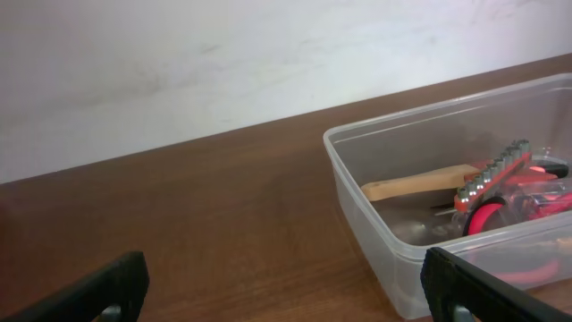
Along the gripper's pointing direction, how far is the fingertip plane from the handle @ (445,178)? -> Close to 0.217 m.
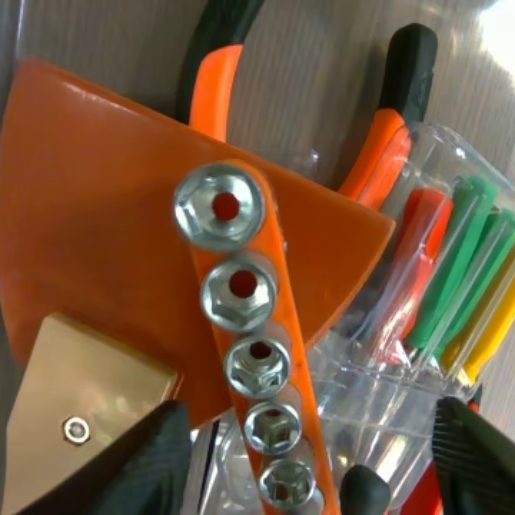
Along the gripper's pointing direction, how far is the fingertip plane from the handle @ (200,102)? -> Close to 0.047 m.
